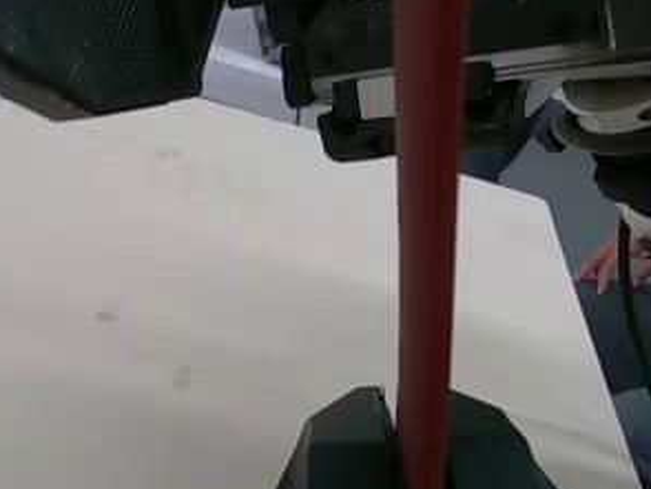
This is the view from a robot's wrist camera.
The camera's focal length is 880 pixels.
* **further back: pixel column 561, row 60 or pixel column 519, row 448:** pixel column 561, row 60
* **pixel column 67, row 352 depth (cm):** 34.0
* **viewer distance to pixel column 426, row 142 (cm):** 5.8
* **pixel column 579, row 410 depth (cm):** 43.3
